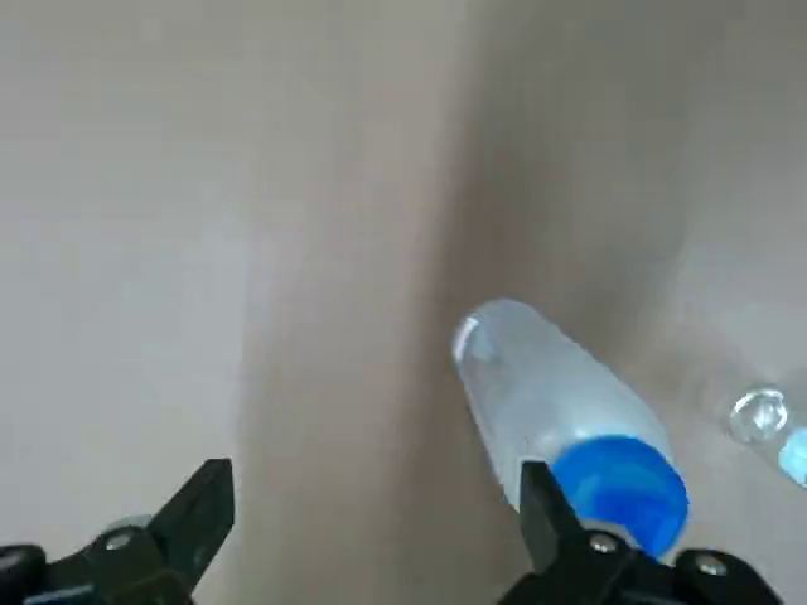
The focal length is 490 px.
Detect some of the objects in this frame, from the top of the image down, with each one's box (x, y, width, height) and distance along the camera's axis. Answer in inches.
1. white bottle with blue cap: [453, 299, 235, 258]; 10.1 in
2. clear plastic bottle: [729, 386, 78, 102]; 18.1 in

